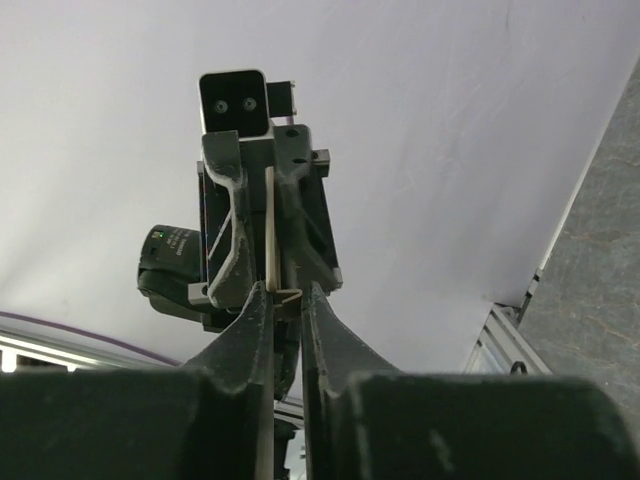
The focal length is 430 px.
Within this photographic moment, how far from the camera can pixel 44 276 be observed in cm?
73.4

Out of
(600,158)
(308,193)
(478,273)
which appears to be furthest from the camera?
(478,273)

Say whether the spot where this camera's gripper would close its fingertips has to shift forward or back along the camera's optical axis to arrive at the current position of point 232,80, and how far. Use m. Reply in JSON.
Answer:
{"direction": "forward", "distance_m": 0.118}

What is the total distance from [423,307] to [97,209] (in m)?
0.574

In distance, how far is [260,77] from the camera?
0.270m

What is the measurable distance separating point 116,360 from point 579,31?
0.901m

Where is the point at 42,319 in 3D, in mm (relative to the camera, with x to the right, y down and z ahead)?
(-511, 146, 762)

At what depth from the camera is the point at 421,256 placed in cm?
72.2

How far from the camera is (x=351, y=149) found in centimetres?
66.8

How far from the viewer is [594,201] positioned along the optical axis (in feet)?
1.854

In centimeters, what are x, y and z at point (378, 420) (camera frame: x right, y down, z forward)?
(0.4, 1.3, 3.2)

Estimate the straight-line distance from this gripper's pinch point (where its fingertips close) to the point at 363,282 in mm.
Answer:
596

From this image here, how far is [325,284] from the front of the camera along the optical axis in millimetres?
203

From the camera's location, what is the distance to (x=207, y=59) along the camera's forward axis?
62.6 centimetres

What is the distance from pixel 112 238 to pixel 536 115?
0.696m

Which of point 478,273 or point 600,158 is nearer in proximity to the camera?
point 600,158

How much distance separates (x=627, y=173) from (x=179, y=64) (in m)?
0.604

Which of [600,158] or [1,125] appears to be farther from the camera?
[1,125]

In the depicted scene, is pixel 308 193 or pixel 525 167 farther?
pixel 525 167

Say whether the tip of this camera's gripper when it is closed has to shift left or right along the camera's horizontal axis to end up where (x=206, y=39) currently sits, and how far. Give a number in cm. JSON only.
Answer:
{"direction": "left", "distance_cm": 15.5}

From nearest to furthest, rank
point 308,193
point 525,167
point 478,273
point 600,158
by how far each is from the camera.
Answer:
point 308,193 → point 600,158 → point 525,167 → point 478,273

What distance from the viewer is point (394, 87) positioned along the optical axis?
64.1cm

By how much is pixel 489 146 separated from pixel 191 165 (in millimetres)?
459

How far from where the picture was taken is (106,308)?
0.753 metres

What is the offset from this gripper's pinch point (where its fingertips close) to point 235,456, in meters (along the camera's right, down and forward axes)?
(0.001, 0.007, -0.102)

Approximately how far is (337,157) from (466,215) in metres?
0.225

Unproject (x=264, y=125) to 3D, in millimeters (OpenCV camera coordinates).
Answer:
(-36, -74, 278)
